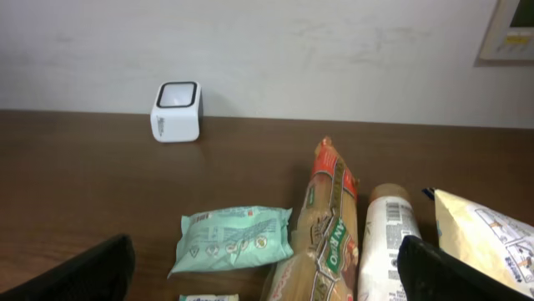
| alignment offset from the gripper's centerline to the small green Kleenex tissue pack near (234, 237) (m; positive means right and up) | [-0.031, -0.127] |
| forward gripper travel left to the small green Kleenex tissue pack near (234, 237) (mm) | 143 |
